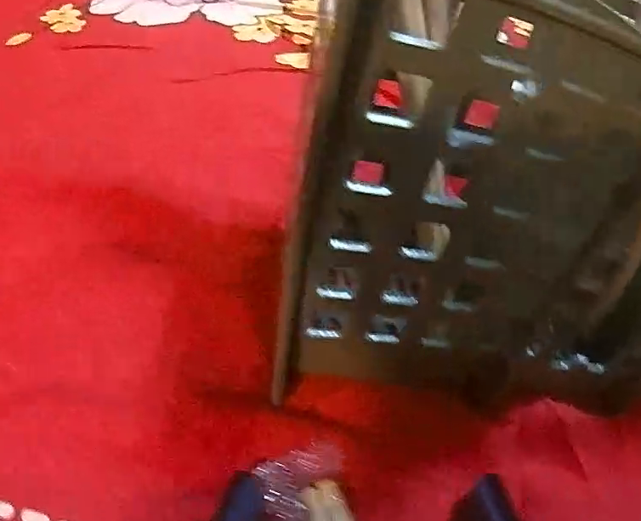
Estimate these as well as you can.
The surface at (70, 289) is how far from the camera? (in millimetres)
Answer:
About 139 mm.
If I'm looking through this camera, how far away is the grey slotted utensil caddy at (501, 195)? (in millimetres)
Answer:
About 92 mm.
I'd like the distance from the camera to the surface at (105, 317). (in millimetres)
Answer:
About 134 mm.
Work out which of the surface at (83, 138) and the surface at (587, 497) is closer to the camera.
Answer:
The surface at (587, 497).
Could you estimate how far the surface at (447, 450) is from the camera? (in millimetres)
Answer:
About 125 mm.
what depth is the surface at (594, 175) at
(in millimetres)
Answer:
About 86 mm.
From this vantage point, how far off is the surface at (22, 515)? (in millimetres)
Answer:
About 93 mm.
